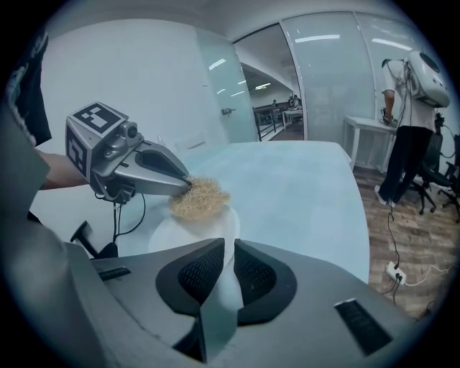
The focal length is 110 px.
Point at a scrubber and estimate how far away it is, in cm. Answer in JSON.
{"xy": [199, 198], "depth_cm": 13.5}
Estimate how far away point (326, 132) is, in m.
1.138
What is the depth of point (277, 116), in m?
3.360
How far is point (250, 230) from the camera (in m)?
0.134
